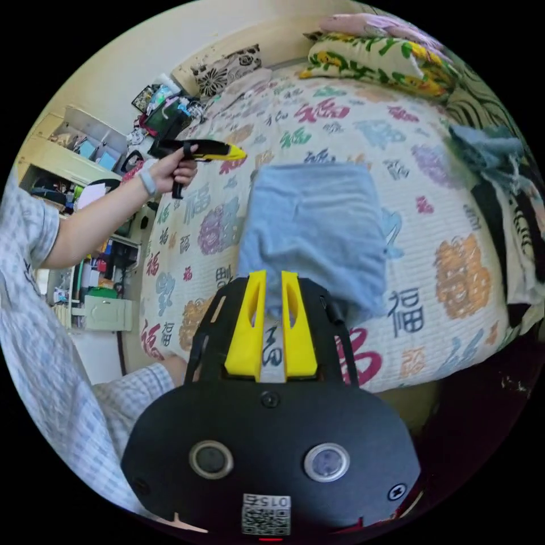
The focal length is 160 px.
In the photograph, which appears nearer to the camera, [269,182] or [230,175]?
[269,182]

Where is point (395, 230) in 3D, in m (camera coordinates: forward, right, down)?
(0.257, 0.251, -0.091)

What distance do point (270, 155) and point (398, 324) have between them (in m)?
0.562

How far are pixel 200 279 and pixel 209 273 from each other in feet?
0.138

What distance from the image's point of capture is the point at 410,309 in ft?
0.735

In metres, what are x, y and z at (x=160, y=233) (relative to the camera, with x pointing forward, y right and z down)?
(0.635, -0.519, -0.202)

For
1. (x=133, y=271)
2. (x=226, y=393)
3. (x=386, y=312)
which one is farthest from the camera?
(x=133, y=271)

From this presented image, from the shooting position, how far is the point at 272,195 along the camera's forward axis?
11.76 inches

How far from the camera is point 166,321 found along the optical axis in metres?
0.501

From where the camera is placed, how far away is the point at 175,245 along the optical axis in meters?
0.554

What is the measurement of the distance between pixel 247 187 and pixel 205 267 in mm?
273

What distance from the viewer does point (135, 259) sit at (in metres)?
1.743

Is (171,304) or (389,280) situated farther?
(171,304)

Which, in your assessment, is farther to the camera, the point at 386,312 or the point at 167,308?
the point at 167,308

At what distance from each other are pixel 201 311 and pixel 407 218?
22.41 inches

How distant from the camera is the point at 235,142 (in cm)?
53.2

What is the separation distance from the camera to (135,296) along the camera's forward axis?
174.3 centimetres

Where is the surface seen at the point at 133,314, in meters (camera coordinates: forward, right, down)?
(1.741, -1.972, 0.545)

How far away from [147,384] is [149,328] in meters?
0.337

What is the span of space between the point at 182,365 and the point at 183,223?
0.503 m

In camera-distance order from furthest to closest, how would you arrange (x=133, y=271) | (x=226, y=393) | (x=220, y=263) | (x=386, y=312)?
(x=133, y=271), (x=220, y=263), (x=386, y=312), (x=226, y=393)

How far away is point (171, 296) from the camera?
51.2 cm

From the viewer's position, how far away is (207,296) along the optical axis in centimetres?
43.5
